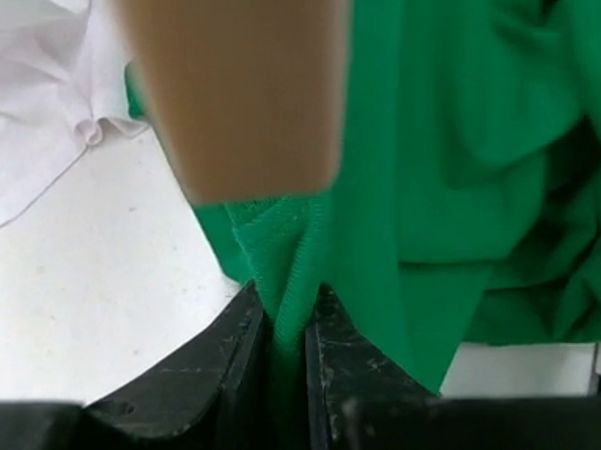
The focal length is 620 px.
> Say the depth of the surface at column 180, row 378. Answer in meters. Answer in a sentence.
The surface at column 180, row 378 has a depth from the camera of 0.086 meters.
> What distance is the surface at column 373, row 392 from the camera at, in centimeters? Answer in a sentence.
Measured from the camera, the surface at column 373, row 392 is 8.0 centimeters away.
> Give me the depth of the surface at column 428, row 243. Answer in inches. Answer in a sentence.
The surface at column 428, row 243 appears at a camera distance of 10.1 inches.
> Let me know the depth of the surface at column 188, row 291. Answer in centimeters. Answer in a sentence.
The distance between the lens and the surface at column 188, row 291 is 37.7 centimeters.
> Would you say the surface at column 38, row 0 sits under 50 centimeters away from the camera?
yes
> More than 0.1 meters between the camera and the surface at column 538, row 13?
yes
